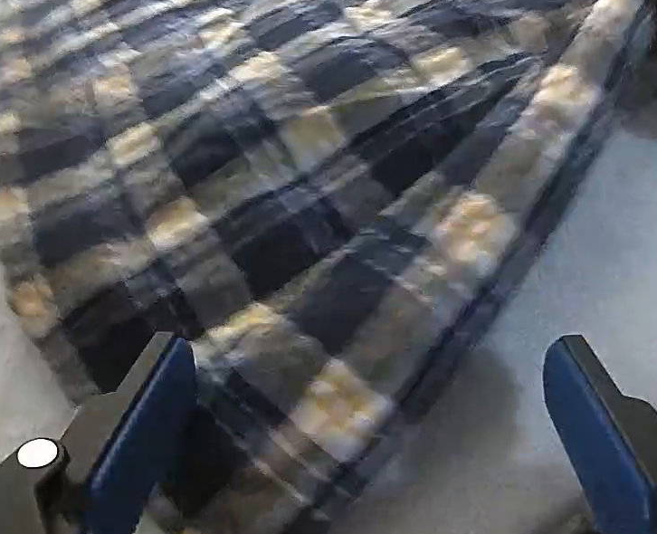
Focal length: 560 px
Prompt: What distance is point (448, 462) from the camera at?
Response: It's roughly 125 millimeters from the lens.

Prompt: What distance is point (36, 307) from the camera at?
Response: It's roughly 147 millimeters from the lens.

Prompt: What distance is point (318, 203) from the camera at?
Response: It's roughly 158 millimeters from the lens.

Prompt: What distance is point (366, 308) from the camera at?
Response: It's roughly 128 millimeters from the lens.

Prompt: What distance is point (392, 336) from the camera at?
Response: It's roughly 123 millimeters from the lens.

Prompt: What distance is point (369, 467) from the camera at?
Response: It's roughly 116 millimeters from the lens.

